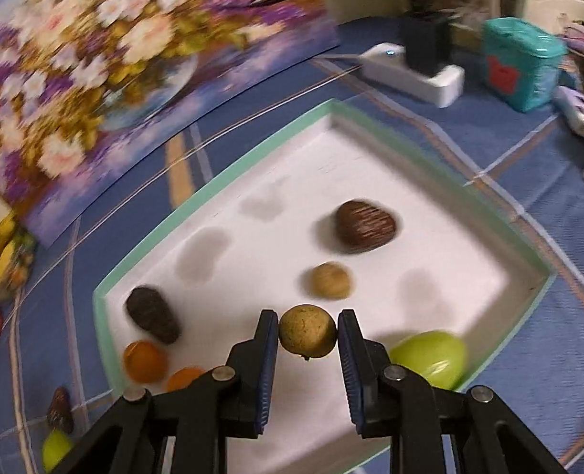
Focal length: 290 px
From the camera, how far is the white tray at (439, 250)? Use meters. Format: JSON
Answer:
{"answer_m": 0.181}
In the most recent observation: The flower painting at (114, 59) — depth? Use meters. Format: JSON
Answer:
{"answer_m": 0.279}
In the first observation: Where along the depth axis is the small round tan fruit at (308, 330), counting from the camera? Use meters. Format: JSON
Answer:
{"answer_m": 0.117}
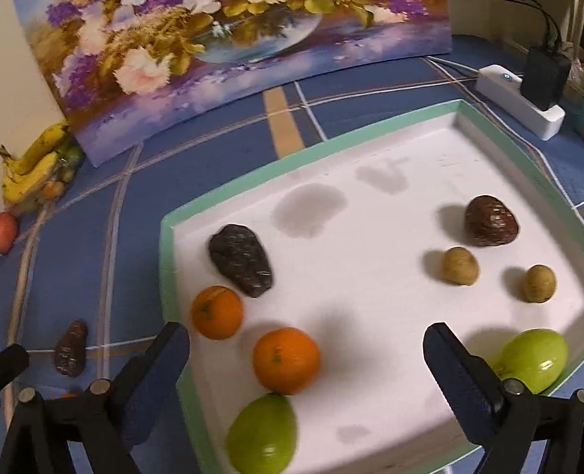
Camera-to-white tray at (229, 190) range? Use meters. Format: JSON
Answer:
{"answer_m": 0.231}
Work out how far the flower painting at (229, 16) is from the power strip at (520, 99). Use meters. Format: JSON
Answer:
{"answer_m": 0.359}
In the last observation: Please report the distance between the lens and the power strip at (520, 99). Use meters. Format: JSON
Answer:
{"answer_m": 0.224}
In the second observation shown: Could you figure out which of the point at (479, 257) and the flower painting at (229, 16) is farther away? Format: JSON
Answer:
{"answer": "flower painting at (229, 16)"}
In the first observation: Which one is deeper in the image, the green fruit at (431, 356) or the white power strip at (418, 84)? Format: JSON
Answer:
{"answer": "white power strip"}
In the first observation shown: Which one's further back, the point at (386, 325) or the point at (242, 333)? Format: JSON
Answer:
{"answer": "point at (242, 333)"}
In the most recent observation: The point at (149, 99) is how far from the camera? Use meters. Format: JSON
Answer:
{"answer_m": 0.341}
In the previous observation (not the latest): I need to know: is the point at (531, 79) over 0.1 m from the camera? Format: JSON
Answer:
{"answer": true}
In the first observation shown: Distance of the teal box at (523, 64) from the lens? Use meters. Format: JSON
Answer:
{"answer_m": 0.174}
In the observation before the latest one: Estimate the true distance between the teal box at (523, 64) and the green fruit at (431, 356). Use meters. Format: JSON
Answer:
{"answer_m": 0.275}
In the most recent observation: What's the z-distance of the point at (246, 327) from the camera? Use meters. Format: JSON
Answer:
{"answer_m": 0.192}
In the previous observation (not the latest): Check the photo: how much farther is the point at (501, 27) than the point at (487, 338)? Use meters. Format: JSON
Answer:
{"answer_m": 0.030}
